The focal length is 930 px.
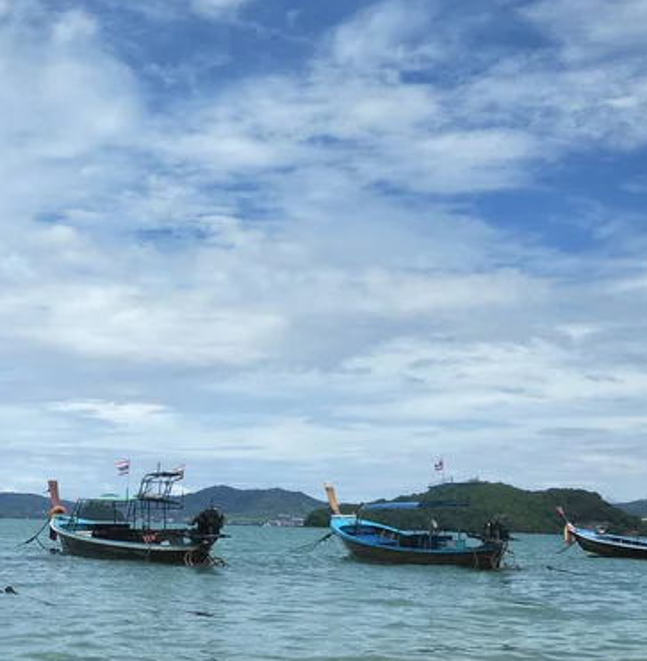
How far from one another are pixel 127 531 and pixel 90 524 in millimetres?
4167

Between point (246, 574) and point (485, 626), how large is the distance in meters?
30.7

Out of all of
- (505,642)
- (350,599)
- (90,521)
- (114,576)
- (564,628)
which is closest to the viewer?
(505,642)

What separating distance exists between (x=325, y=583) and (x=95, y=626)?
2740 centimetres

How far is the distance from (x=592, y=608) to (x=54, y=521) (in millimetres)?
46515

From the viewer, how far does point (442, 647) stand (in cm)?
2568

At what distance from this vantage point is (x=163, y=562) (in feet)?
201

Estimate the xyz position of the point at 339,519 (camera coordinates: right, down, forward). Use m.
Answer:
(1.27, 16.03, 79.99)

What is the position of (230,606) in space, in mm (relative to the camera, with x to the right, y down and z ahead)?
(-3754, 11064, 37672)

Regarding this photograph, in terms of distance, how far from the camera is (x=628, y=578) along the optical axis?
70.2 metres

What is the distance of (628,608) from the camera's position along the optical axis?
42668 mm

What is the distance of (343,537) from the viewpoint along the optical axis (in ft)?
257

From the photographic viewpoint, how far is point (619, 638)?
30.1 metres

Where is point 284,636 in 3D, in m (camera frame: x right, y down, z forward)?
(-1.17, 8.85, 27.32)

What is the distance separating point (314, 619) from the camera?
3280cm

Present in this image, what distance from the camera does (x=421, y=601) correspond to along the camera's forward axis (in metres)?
42.8

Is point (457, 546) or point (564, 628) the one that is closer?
point (564, 628)

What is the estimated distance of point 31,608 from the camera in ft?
107

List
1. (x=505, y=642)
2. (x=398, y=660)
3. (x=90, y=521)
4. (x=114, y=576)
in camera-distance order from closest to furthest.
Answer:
(x=398, y=660), (x=505, y=642), (x=114, y=576), (x=90, y=521)

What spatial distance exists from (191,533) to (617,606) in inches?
1094

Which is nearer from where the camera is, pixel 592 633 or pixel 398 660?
pixel 398 660

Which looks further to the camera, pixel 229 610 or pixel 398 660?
pixel 229 610

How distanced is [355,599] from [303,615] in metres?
8.74
